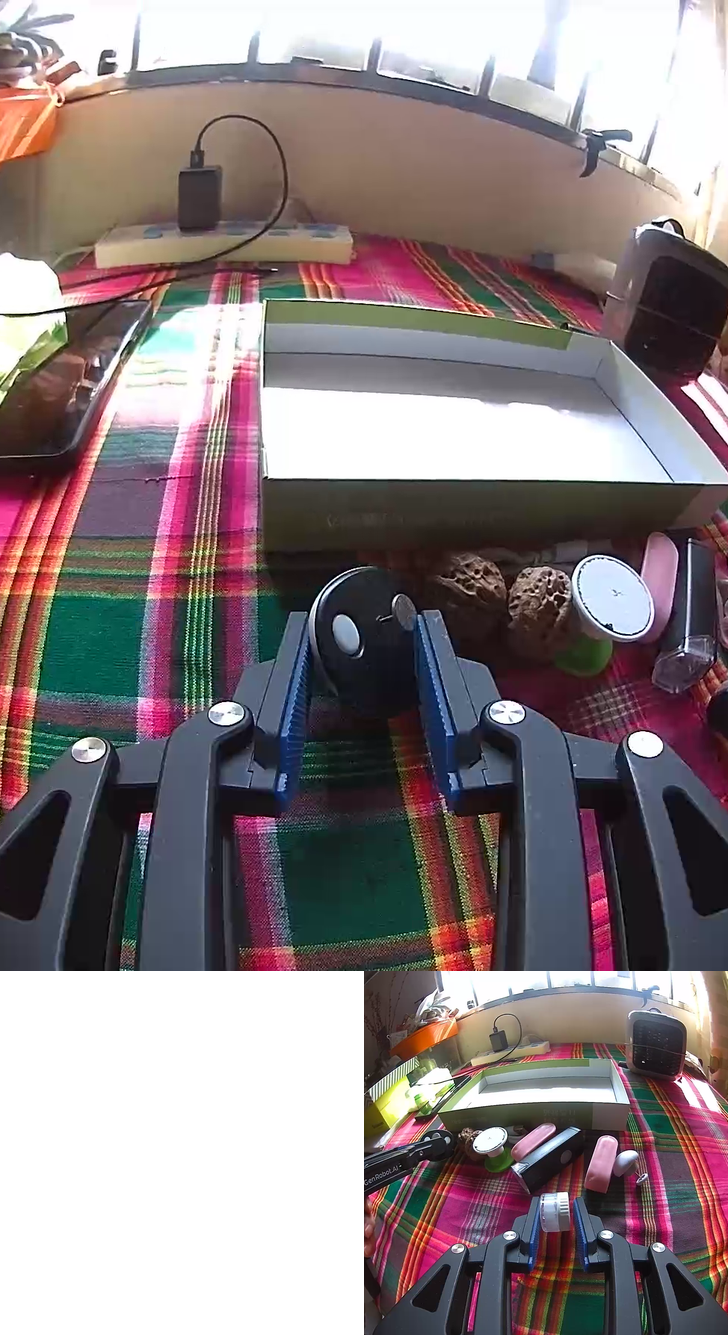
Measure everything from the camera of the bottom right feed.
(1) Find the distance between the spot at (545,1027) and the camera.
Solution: That's 477 mm.
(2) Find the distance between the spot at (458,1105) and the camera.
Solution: That's 246 mm.
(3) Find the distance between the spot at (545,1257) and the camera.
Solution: That's 104 mm.
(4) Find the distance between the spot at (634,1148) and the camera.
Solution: That's 157 mm.
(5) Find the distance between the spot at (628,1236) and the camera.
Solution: That's 103 mm.
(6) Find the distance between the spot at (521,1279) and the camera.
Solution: That's 94 mm.
